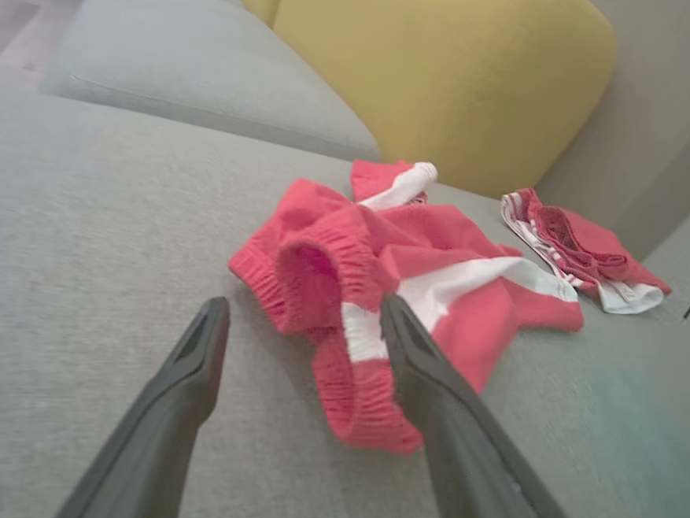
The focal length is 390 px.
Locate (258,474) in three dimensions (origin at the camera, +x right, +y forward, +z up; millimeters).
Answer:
(-35, 150, -88)

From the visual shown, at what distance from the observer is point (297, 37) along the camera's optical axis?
4.028ft

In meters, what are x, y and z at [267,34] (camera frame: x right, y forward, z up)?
(-0.226, 1.111, 0.651)

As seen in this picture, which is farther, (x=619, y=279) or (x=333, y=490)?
(x=619, y=279)

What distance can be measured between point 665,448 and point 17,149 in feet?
1.65

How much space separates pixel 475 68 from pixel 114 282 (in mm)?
659

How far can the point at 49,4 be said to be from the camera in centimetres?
173.9

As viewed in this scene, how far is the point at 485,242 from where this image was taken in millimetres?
318

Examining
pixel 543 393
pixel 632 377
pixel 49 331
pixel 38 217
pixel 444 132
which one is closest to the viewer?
pixel 49 331

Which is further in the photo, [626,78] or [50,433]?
[626,78]

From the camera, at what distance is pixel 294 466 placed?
0.521 ft

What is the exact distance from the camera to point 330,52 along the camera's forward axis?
3.414 feet

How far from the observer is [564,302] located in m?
0.34

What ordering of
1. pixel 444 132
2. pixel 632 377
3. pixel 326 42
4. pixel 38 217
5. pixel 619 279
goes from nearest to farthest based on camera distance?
1. pixel 38 217
2. pixel 632 377
3. pixel 619 279
4. pixel 444 132
5. pixel 326 42

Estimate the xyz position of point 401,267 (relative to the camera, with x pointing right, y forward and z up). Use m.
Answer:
(0.030, 0.210, -0.005)

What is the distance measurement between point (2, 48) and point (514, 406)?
5.787 ft

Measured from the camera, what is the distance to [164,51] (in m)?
0.58

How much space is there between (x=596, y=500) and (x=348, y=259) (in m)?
0.22

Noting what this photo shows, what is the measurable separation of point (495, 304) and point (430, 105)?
1.836ft

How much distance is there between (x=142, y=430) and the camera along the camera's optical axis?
0.204 ft

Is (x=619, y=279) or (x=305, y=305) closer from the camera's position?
(x=305, y=305)

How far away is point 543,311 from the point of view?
317 millimetres

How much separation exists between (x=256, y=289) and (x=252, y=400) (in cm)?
5.2
